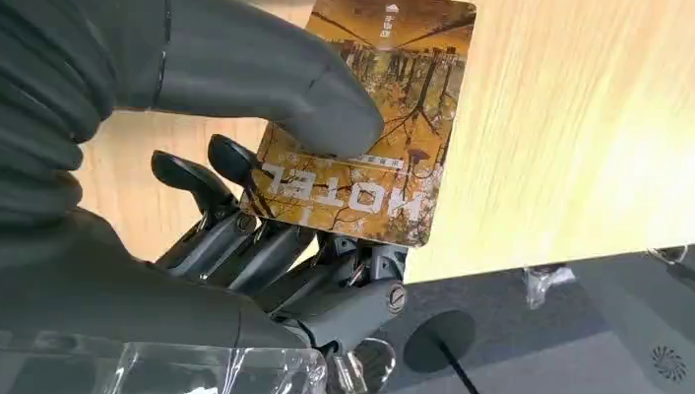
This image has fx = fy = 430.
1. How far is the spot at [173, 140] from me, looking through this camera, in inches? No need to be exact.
8in, roughly.
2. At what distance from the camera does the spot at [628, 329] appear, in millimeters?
I'd estimate 1154mm.
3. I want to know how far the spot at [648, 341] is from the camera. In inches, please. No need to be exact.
It's roughly 43in from the lens.
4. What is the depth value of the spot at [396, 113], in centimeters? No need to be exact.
Around 12cm.
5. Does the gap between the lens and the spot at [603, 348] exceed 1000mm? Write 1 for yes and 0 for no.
1
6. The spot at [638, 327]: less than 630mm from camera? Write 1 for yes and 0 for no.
0
